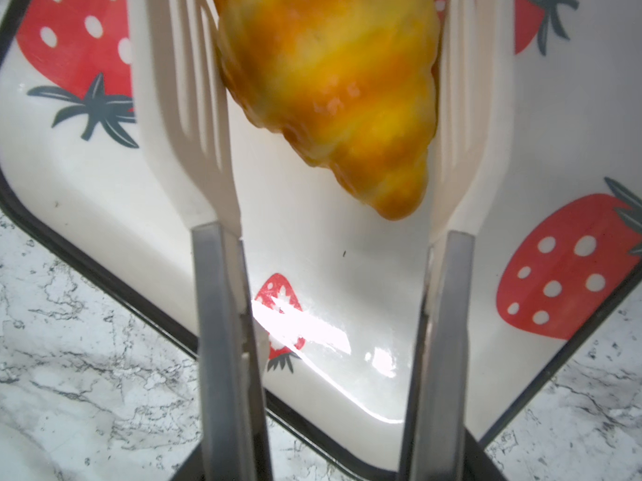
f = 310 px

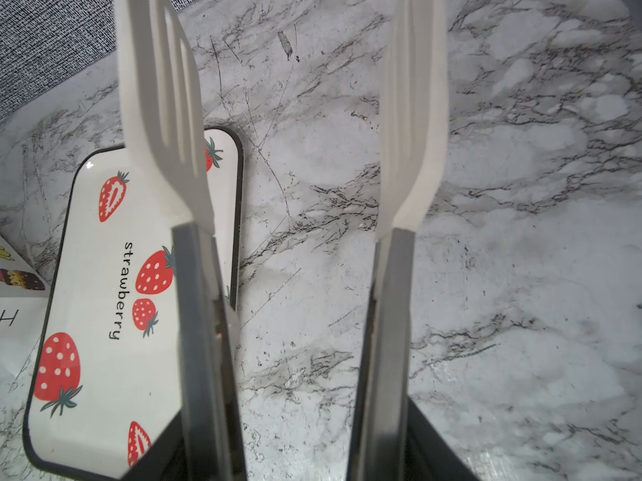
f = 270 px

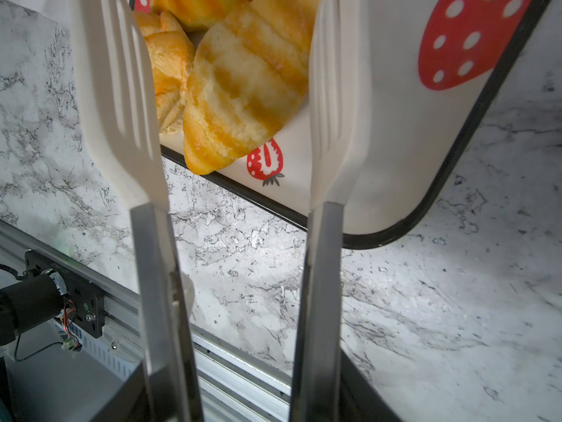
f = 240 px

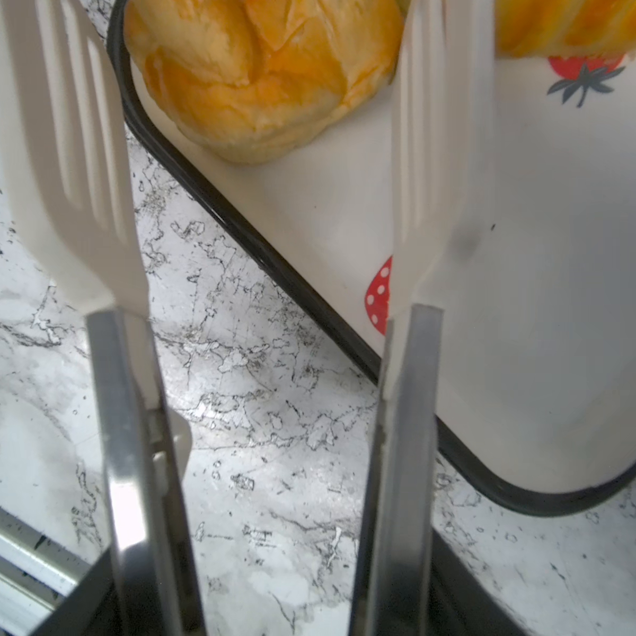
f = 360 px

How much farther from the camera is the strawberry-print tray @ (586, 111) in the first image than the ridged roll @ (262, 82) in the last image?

2.4 centimeters

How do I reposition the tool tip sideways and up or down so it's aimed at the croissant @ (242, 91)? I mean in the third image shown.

Left 1.0 centimeters; up 8.2 centimeters

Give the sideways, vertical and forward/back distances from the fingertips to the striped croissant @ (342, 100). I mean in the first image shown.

Left 0.5 centimeters; up 8.1 centimeters; forward 2.9 centimeters

